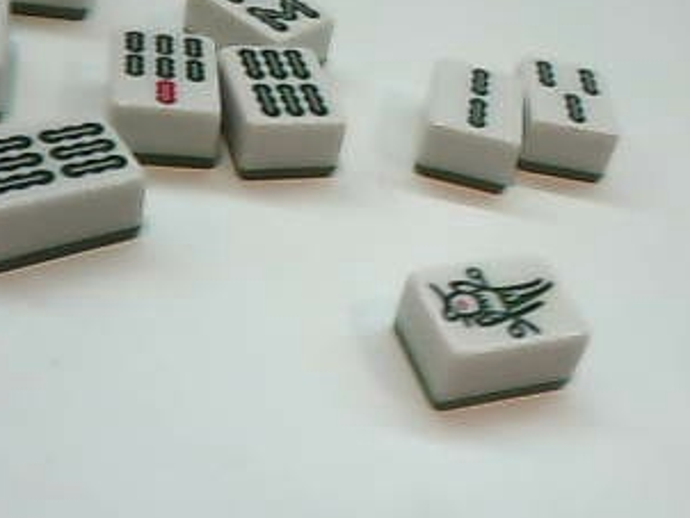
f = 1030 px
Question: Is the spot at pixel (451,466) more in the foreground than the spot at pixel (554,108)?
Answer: Yes

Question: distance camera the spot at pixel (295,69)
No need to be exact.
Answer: About 13 inches

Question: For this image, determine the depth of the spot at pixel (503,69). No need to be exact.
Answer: About 16 inches

